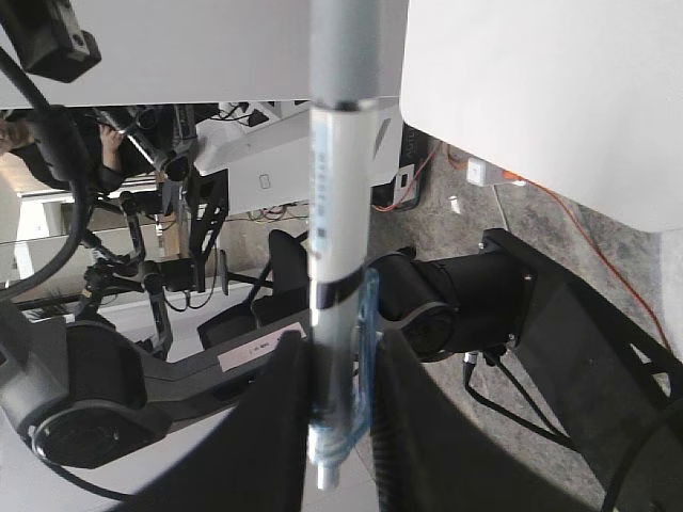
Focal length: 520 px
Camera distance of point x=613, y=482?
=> 46 cm
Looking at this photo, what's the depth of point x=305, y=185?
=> 179 cm
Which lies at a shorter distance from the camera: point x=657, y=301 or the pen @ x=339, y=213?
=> the pen @ x=339, y=213
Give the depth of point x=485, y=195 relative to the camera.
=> 168 cm
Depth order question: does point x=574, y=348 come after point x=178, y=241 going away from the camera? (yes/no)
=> no
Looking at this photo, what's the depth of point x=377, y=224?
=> 237 cm
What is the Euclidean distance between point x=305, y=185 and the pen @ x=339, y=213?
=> 171 cm
